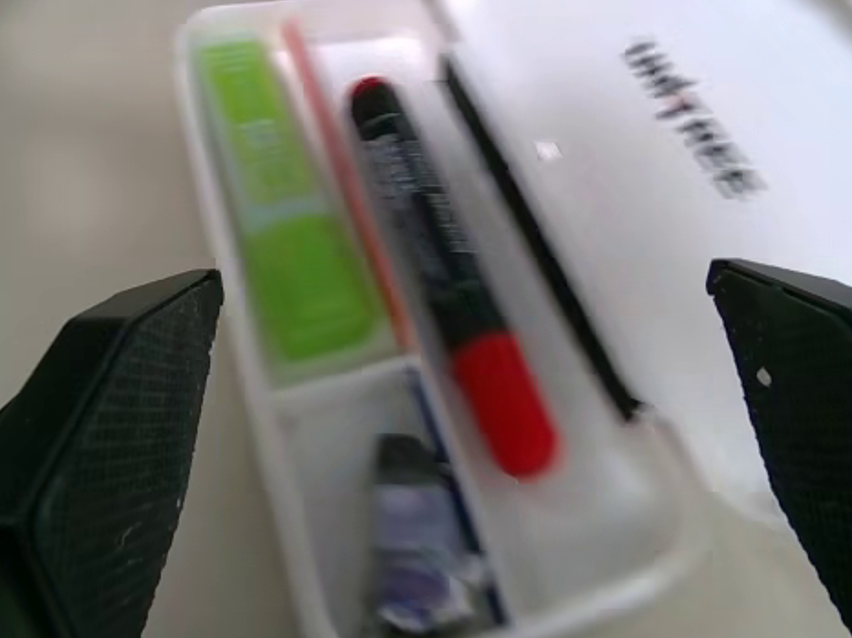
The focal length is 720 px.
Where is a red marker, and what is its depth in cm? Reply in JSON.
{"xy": [487, 361], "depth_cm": 18.5}
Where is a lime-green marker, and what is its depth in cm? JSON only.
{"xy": [317, 302], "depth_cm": 19.9}
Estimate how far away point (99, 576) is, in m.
0.063
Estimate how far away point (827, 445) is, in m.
0.075
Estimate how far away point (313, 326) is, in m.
0.196
